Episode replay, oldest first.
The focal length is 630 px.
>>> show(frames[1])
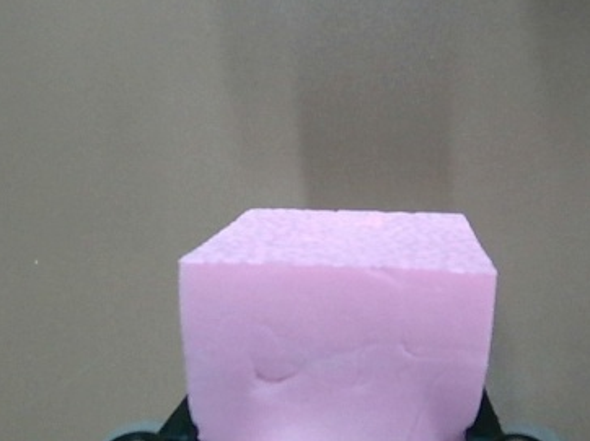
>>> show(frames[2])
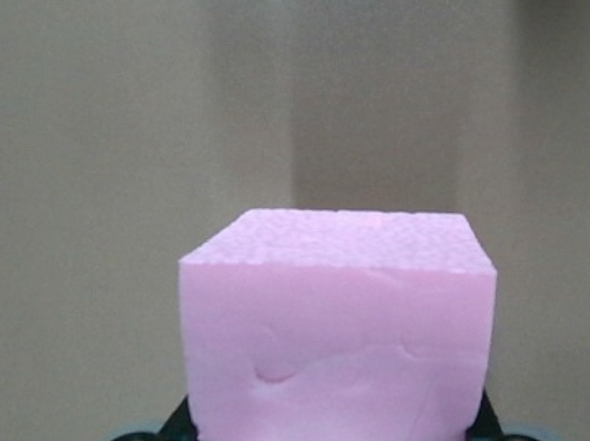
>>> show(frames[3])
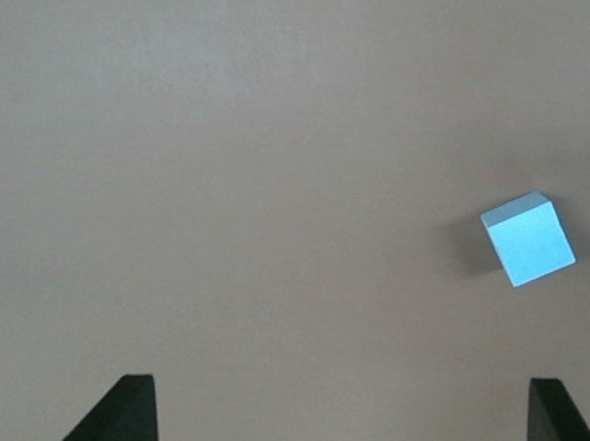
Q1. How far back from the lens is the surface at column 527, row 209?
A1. ~0.54 meters.

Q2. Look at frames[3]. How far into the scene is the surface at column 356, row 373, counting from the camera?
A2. ~0.66 meters.

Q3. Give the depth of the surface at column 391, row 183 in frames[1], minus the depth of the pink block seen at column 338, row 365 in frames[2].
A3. 0.13 meters.

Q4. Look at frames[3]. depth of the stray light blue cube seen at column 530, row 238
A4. ~0.54 meters.

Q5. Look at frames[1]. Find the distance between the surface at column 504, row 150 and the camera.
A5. ~0.24 meters.

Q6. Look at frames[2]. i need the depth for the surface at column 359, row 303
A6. ~0.12 meters.

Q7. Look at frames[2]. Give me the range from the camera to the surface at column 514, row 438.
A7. ~0.12 meters.

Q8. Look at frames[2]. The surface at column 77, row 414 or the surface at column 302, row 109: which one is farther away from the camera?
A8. The surface at column 77, row 414.

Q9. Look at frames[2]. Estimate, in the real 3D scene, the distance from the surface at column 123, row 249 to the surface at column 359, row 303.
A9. ~0.16 meters.

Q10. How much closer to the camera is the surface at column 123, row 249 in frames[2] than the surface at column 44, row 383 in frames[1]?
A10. 0.05 meters.

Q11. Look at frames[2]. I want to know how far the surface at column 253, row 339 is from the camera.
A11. ~0.12 meters.

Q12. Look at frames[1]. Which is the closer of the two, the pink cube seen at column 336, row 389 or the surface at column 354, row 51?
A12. The pink cube seen at column 336, row 389.

